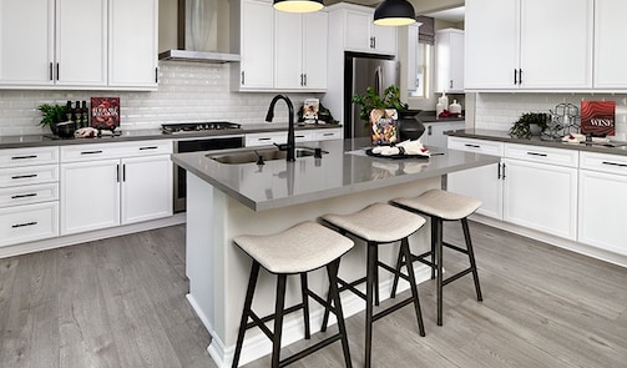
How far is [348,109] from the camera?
5.66m

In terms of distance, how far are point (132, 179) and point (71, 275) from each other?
110 cm

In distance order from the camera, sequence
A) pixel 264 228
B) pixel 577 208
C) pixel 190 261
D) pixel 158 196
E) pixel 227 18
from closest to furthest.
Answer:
pixel 264 228 < pixel 190 261 < pixel 577 208 < pixel 158 196 < pixel 227 18

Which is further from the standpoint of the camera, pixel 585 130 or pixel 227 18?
pixel 227 18

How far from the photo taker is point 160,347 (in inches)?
94.1

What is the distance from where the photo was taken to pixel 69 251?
12.7 feet

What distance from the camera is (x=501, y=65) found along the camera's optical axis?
4413mm

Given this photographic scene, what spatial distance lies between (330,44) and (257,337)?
14.0 feet

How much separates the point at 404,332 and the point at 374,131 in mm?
1301

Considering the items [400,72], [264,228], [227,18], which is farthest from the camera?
[400,72]

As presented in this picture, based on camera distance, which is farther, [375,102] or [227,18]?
[227,18]

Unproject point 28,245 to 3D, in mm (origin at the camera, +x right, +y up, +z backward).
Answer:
(-2336, -497, -3799)

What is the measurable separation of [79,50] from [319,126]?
2.61 metres

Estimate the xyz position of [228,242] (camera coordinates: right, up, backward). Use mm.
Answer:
(-398, -275, -2155)

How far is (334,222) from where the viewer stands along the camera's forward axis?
2.38 m

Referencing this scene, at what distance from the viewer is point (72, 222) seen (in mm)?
3941

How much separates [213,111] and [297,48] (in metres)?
1.27

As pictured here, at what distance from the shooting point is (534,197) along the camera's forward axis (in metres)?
3.99

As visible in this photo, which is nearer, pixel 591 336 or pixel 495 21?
pixel 591 336

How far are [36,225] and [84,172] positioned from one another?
55 cm

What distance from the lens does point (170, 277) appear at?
3.28m

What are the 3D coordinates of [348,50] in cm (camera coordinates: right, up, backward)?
(44, 168, -563)

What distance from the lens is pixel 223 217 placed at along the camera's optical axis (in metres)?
2.14
